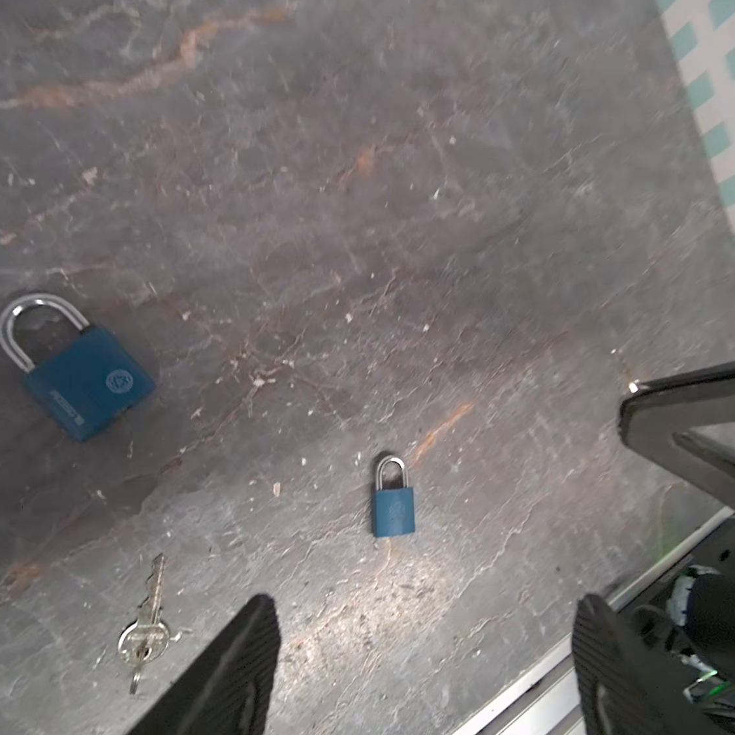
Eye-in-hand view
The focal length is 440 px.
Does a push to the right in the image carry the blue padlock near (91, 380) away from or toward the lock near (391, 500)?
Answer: toward
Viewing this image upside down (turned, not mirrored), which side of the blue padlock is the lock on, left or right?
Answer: left
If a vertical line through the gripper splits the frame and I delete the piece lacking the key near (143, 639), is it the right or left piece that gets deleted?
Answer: right
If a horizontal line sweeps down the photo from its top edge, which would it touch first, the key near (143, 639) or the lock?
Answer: the lock
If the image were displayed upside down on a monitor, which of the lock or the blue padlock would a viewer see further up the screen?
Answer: the lock
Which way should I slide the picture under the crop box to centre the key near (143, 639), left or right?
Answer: right
